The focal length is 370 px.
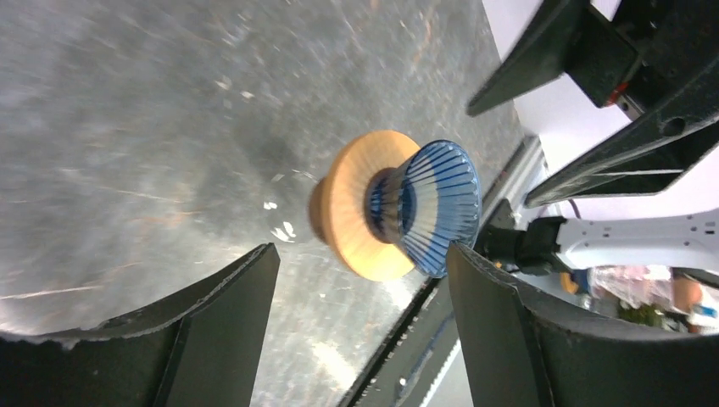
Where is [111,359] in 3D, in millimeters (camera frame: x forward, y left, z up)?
(51, 36, -22)

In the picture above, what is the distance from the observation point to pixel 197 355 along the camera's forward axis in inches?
3.04

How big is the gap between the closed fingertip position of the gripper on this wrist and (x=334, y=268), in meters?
0.298

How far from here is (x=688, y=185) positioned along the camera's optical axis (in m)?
0.685

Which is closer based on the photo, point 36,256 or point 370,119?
point 36,256

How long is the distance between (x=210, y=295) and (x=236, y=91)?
1.011ft

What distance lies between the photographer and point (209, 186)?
33.8 centimetres

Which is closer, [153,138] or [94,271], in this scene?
[94,271]

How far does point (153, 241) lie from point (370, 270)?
0.187m

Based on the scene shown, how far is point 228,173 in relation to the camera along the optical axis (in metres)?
0.351

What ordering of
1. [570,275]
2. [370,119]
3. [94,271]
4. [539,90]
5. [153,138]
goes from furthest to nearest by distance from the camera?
[570,275] → [539,90] → [370,119] → [153,138] → [94,271]

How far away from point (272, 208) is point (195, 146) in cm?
9.6

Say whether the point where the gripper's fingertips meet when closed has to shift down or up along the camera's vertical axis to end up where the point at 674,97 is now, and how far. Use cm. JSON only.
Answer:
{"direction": "up", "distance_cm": 6.7}

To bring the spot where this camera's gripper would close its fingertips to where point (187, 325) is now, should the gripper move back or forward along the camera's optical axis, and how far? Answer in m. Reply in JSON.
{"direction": "back", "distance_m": 0.076}

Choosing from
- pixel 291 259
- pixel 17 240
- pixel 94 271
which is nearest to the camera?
pixel 17 240

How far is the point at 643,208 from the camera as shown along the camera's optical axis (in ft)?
2.510

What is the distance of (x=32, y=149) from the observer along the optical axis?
25.6 cm

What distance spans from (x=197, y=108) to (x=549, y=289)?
0.831 metres

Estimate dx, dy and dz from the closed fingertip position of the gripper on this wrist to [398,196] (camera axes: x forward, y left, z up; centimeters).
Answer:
(8.5, -2.3, 2.4)

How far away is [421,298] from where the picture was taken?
1.820 feet

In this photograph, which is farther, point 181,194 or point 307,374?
point 307,374

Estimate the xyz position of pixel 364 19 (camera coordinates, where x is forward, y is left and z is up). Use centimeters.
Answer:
(46.3, 0.1, 23.4)

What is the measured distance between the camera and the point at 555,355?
65 mm

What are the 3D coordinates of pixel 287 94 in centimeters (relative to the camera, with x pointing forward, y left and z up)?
(39.2, 8.4, 11.8)

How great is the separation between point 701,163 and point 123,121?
34.33 inches

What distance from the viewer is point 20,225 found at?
0.253 m

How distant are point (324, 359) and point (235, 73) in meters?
0.330
